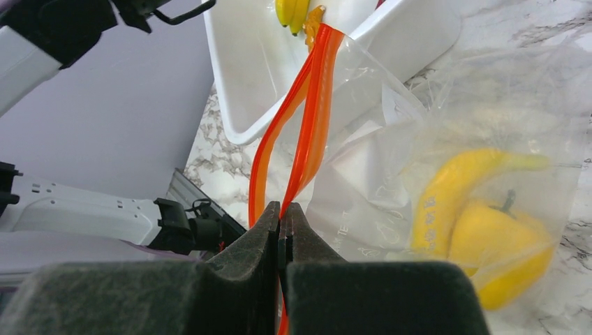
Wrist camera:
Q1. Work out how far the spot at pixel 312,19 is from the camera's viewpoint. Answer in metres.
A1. Measured from the camera, the spot at pixel 312,19 is 0.511 m away.

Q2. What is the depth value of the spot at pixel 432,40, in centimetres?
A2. From where the picture was taken, the spot at pixel 432,40 is about 32.7 cm away.

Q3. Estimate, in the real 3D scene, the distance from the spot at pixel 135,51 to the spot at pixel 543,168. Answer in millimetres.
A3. The actual distance between the spot at pixel 135,51 and the spot at pixel 543,168 is close to 750 mm.

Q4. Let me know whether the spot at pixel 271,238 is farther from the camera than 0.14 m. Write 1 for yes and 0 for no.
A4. 0

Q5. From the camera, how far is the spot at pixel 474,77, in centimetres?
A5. The depth of the spot at pixel 474,77 is 33.6 cm.

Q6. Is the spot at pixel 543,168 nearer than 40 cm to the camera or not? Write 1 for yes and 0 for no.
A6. 1

